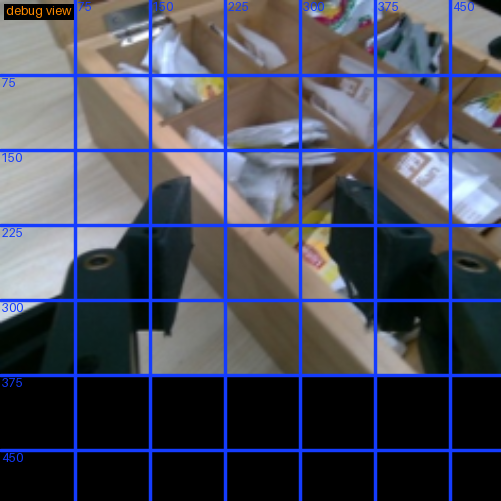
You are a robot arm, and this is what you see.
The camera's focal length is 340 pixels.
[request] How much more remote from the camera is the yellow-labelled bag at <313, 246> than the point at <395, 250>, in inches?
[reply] 2.9 inches
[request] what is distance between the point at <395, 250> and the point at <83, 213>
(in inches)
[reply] 7.4 inches
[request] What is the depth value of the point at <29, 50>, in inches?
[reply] 11.3 inches
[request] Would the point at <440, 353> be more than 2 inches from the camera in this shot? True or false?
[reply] true
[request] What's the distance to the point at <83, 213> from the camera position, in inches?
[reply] 8.1 inches
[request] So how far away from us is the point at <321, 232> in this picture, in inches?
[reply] 5.9 inches
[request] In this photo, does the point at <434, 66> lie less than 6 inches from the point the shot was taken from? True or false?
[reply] false
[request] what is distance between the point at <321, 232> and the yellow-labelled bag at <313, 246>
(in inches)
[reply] 0.3 inches
